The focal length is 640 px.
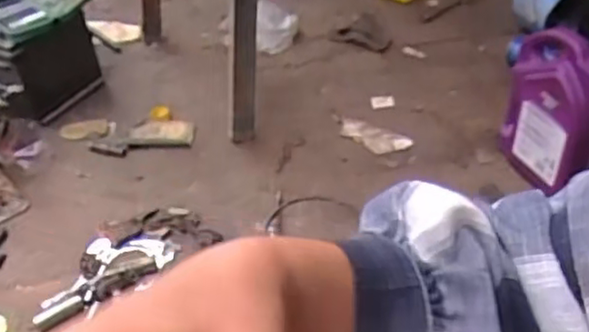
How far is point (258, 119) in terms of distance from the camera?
128.0cm

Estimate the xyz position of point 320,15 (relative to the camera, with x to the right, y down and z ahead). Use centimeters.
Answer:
(6.4, -35.6, 155.9)

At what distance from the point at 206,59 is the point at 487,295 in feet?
3.760

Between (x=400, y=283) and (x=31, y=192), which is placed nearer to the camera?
(x=400, y=283)

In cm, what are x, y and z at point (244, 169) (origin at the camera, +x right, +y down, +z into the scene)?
(-9.0, 0.7, 121.3)

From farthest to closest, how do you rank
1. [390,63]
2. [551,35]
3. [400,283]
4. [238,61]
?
[390,63], [238,61], [551,35], [400,283]

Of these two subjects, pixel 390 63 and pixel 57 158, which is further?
pixel 390 63

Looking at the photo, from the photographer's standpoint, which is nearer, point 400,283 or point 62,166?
point 400,283

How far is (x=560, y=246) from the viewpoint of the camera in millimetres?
314

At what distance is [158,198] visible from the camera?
3.731 ft

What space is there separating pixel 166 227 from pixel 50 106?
375mm

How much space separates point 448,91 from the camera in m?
1.417

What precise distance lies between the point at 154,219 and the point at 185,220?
0.173 ft

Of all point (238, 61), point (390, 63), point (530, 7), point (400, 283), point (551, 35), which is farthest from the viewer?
point (530, 7)

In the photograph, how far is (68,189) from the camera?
1.186 meters

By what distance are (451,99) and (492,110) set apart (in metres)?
0.093

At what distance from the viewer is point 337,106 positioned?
1.358 metres

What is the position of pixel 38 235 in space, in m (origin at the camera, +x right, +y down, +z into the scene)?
(-0.421, 0.116, 1.117)

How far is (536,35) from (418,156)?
1.052 ft

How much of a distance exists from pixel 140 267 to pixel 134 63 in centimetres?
53.5

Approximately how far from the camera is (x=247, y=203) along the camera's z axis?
1164 millimetres

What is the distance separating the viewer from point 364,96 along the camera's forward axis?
1.396 m

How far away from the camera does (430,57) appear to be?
1.516m
